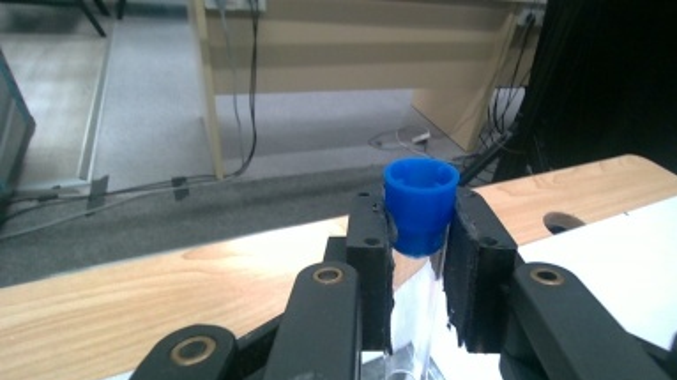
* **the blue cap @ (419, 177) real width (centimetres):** 1.7
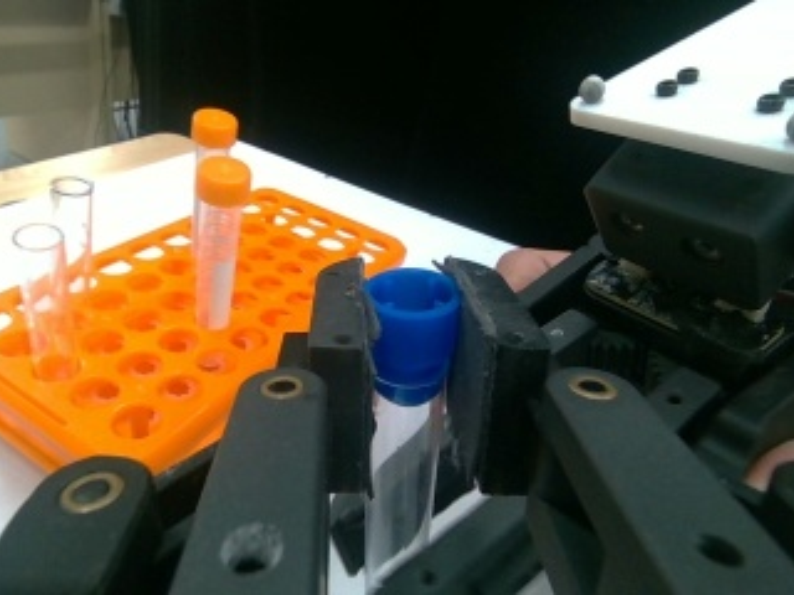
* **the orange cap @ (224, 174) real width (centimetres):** 1.9
